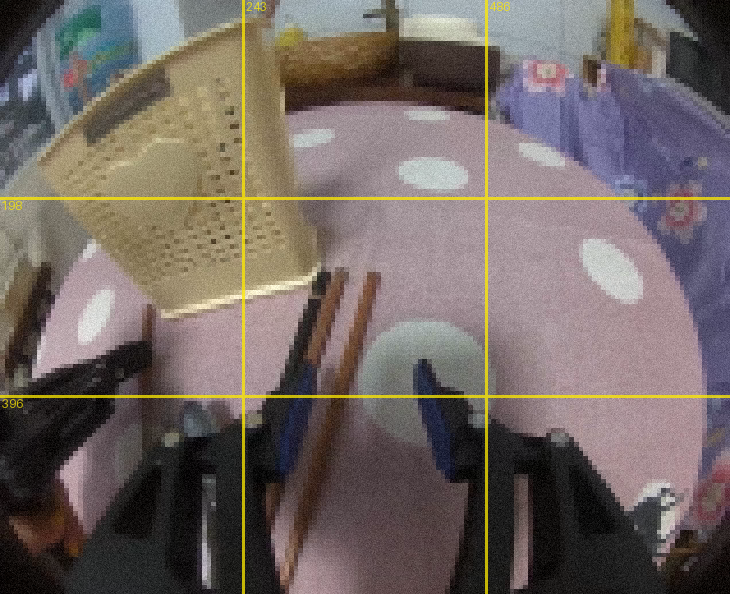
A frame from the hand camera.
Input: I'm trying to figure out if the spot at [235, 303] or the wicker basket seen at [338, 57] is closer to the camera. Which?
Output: spot at [235, 303]
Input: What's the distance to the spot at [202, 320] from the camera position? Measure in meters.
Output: 0.171
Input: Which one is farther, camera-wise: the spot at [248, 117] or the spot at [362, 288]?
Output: spot at [362, 288]
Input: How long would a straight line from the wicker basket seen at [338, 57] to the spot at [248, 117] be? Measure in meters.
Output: 0.631
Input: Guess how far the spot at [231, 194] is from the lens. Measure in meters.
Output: 0.116
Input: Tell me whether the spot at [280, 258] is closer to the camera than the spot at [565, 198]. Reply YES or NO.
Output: YES.
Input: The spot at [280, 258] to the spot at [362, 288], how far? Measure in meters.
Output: 0.053
